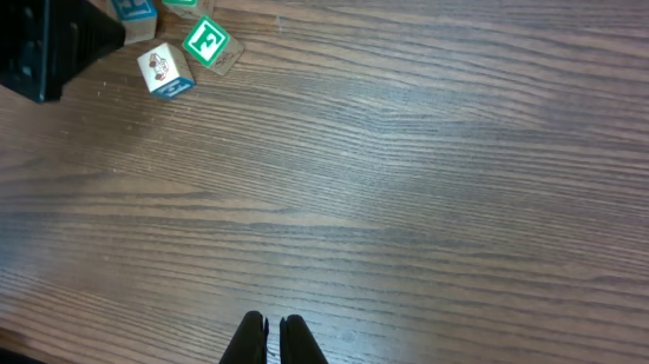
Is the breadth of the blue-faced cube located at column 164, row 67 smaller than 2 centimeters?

No.

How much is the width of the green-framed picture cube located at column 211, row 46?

3.9 centimeters.

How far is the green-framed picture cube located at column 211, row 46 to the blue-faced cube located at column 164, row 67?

4.3 centimeters.

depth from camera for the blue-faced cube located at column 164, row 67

30.2 centimeters.

